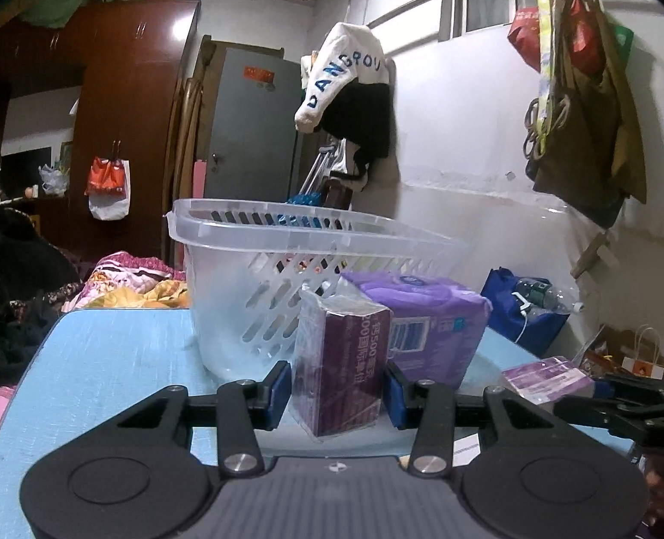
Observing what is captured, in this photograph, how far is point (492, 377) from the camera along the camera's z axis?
31.2 cm

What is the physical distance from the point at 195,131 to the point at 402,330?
2.761 m

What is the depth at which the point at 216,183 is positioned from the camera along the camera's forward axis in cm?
249.2

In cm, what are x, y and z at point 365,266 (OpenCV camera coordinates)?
(2.6, -0.2, 24.6)

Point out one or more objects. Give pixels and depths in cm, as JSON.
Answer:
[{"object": "purple soft pack", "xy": [425, 321], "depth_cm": 20.8}, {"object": "dark purple box", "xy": [339, 368], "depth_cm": 12.8}, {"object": "white slotted basket", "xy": [266, 266], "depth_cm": 21.2}]

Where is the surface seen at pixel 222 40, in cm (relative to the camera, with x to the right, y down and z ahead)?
(-100.3, -214.4, 228.1)

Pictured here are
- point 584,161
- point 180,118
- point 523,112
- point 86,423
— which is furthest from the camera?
point 180,118

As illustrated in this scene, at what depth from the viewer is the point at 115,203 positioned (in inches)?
73.53

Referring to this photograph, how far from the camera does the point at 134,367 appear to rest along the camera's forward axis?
229 millimetres

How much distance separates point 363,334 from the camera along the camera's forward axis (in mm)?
131

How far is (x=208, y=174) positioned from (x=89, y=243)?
112.1 cm

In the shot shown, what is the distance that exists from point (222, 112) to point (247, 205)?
2.451 m

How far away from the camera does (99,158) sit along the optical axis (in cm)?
175.7

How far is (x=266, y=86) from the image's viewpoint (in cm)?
239.9

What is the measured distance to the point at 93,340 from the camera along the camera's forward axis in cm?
24.8

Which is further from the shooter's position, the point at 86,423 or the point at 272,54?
the point at 272,54

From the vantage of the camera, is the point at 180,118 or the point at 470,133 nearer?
the point at 470,133

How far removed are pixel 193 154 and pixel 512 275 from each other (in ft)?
8.281
